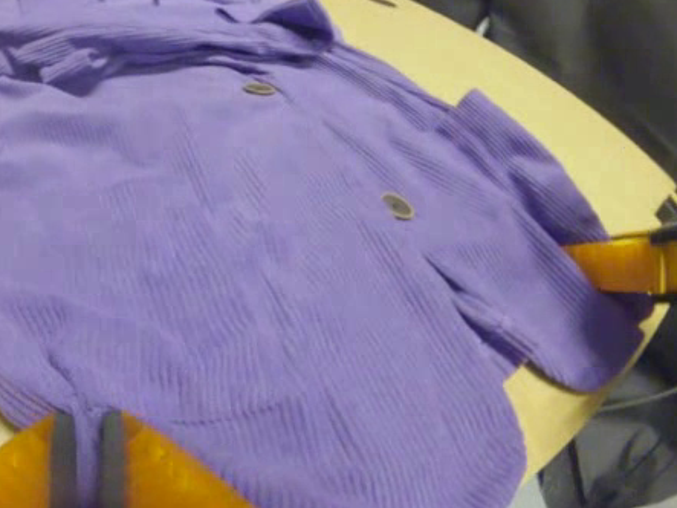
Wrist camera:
Q: distance the purple buttoned garment at 178,222 and the spot at 286,340
In centimeters, please. A rough figure will do.
A: roughly 9 centimeters
Q: Camera distance of the purple buttoned garment at 178,222 in centimeters? A rough figure will do.
A: roughly 24 centimeters
Q: dist the spot at 136,452 to the spot at 376,427 in centimeters? A rough figure will do.
A: roughly 11 centimeters
